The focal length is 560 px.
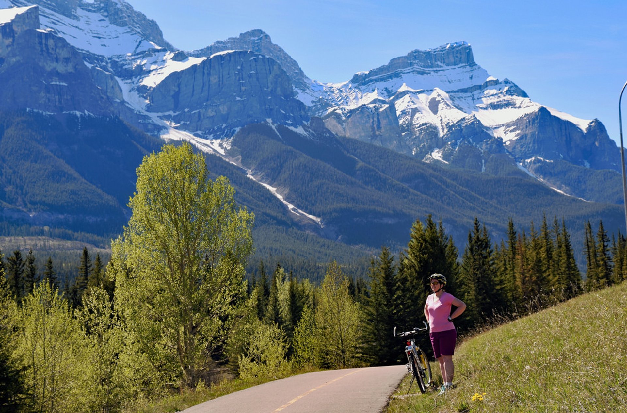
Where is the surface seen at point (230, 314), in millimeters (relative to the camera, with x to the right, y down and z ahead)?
(-3486, 4527, 23531)

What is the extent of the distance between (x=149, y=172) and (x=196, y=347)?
7514 mm

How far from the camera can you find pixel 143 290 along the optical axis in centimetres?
2230

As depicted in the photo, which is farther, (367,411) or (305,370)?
(305,370)

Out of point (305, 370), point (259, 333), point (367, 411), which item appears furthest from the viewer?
point (259, 333)

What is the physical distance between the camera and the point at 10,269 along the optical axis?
6500 centimetres

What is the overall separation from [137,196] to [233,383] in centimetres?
850

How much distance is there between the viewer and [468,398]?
10430mm

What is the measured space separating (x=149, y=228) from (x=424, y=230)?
77.4 ft

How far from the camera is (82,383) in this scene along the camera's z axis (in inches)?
1375

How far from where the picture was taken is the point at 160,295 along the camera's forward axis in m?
22.3

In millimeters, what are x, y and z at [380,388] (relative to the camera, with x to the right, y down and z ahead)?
(1888, 5121, 15781)

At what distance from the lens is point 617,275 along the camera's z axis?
227 ft

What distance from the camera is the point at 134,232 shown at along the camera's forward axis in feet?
75.0

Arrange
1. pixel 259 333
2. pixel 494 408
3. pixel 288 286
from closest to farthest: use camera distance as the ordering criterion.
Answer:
pixel 494 408 → pixel 259 333 → pixel 288 286

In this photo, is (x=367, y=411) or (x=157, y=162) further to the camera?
(x=157, y=162)

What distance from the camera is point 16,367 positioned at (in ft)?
84.3

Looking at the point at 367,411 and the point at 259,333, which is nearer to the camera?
the point at 367,411

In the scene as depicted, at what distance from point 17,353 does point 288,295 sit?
36908 mm

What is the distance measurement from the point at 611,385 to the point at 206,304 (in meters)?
17.5

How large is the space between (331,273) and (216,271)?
24.3 m

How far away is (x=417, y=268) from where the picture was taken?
4138 centimetres

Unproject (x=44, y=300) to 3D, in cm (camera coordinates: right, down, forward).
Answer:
(-1755, 613, 3666)
